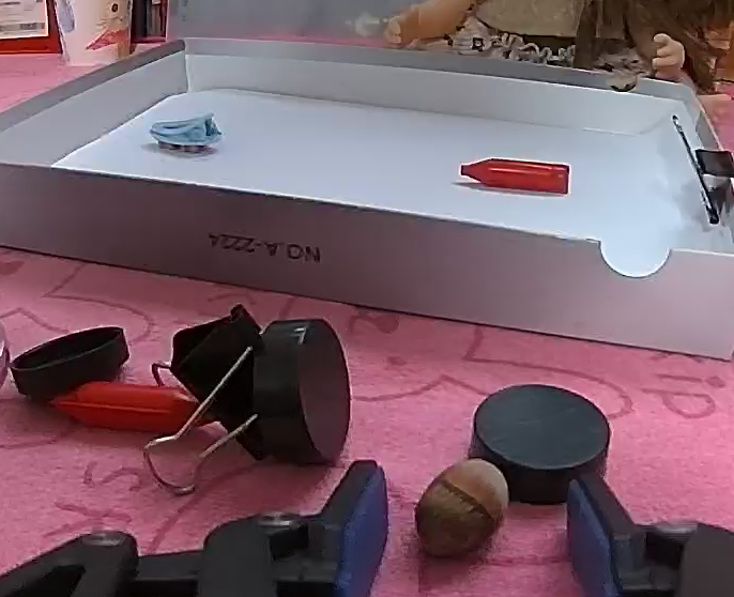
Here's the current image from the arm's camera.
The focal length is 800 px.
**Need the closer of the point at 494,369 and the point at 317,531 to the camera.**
point at 317,531

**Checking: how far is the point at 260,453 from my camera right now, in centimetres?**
18.7

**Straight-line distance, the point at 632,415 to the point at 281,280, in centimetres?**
11.7

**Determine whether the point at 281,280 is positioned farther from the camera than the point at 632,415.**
Yes.

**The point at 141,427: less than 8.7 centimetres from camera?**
No.

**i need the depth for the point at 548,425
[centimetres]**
18.7

